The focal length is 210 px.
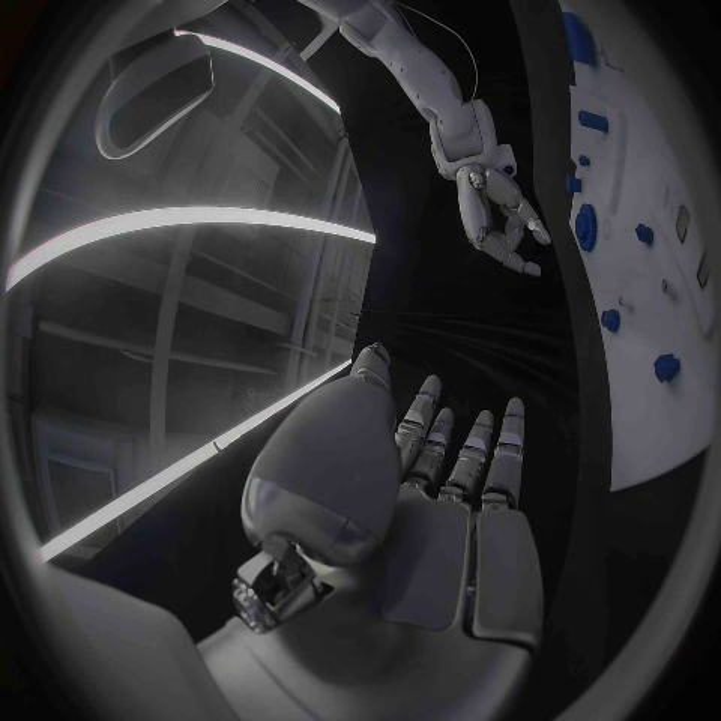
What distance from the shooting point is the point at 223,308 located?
2010 millimetres
